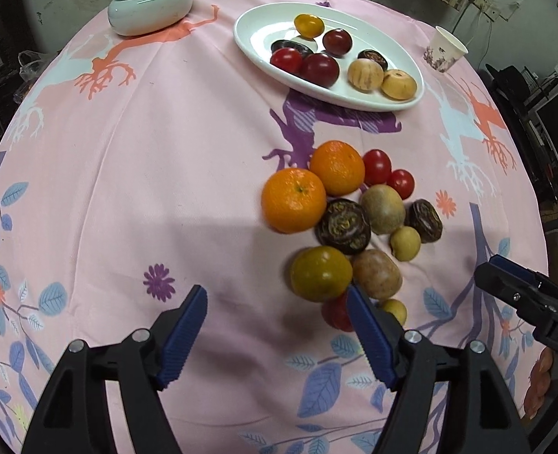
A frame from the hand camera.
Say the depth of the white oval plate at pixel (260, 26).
24.4cm.
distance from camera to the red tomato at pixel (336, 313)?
15.5cm.
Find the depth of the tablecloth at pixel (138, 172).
17.5cm.
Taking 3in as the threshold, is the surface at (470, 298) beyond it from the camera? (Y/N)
Y.
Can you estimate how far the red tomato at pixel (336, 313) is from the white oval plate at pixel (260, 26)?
34.8cm.
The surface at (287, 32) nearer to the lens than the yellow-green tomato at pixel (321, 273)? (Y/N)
N.
